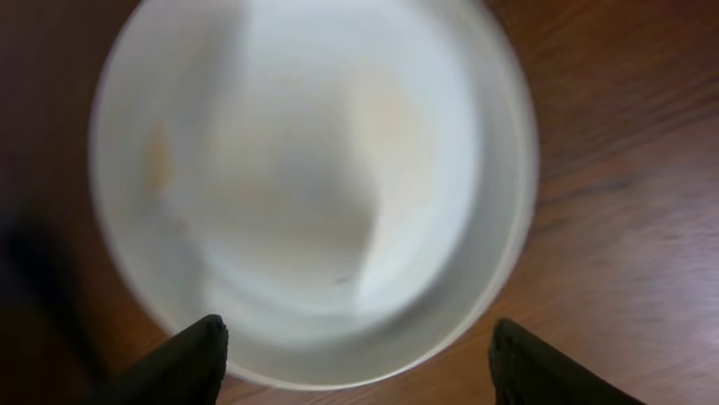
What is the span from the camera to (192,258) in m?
0.19

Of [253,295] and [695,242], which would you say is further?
[253,295]

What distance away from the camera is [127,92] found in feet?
0.59

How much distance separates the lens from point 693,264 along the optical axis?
5.57 inches

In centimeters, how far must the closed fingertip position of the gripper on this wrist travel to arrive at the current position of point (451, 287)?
8.2

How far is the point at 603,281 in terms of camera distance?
0.15m

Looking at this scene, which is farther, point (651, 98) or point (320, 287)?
point (320, 287)

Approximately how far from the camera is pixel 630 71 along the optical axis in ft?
0.46

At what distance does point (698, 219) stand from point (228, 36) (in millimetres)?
211

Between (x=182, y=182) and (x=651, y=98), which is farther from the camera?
(x=182, y=182)

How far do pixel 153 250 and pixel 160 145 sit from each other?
0.179ft

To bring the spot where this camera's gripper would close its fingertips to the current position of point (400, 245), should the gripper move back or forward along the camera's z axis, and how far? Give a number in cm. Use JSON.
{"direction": "forward", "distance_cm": 7.5}

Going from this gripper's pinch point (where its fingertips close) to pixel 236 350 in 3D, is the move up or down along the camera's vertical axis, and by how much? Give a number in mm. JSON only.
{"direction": "down", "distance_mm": 40}

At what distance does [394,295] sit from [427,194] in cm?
5.1

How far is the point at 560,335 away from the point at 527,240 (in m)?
0.04

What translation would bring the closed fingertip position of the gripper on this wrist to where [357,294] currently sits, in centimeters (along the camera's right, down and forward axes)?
(0.1, 1.0, 8.2)

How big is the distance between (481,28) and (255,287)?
16.0 cm

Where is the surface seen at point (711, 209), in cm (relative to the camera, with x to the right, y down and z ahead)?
(13.6, 0.3, 13.8)

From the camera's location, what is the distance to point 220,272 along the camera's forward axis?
0.19m

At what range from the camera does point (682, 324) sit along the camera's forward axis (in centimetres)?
14.5

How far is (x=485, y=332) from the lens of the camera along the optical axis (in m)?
0.17

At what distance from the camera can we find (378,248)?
172 millimetres

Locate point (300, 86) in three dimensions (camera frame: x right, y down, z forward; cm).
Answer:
(-2.6, -5.3, 16.9)

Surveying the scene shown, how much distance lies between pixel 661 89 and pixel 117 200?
9.81 inches

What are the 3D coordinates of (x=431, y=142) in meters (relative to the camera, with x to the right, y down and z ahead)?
(0.033, -0.026, 0.159)
